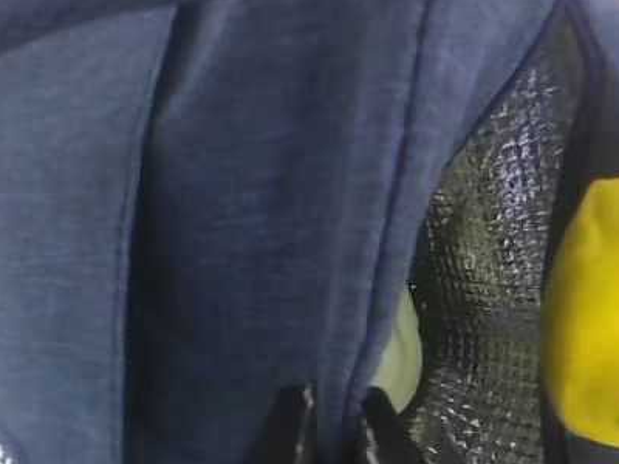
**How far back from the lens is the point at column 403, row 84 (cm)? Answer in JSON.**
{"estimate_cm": 11.2}

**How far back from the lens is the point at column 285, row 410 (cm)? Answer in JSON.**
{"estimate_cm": 10.6}

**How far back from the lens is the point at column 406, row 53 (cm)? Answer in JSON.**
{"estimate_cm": 11.2}

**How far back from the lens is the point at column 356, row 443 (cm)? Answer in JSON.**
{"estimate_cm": 10.2}

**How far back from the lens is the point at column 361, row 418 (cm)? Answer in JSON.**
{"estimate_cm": 10.5}

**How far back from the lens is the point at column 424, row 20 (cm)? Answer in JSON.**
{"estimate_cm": 11.1}

